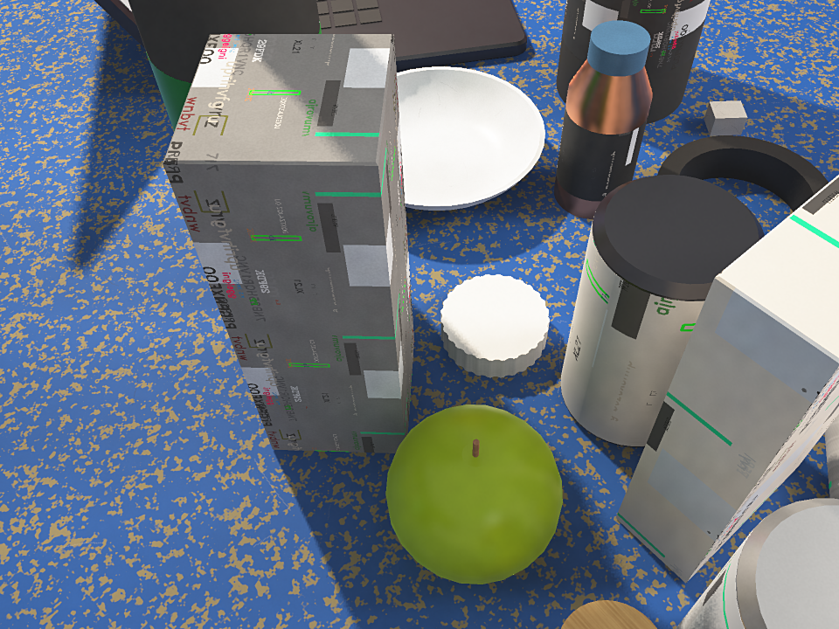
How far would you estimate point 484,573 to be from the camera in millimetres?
308

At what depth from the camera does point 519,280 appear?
0.427m

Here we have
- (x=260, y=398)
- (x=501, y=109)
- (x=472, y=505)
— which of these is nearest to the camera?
(x=472, y=505)

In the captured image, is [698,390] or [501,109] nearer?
[698,390]

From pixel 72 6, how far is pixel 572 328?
0.514 m

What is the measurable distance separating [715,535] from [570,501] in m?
0.079

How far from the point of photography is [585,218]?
1.561 ft

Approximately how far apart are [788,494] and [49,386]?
372 millimetres

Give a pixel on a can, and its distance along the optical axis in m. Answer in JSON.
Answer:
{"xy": [646, 297], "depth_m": 0.293}

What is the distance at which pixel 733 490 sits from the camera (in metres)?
0.275

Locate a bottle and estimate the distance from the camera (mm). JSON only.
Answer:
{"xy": [604, 118], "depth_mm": 416}

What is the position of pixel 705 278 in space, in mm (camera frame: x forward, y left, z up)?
(288, -105, 13)

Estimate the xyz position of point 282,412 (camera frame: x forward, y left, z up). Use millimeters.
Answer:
(357, 62, -45)

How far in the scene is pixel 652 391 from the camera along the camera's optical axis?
33.8cm

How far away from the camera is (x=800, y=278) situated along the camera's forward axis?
0.222 m

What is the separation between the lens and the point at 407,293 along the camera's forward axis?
0.369 metres

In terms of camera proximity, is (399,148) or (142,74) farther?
(142,74)

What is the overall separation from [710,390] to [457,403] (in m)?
0.166

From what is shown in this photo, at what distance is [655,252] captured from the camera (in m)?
0.296
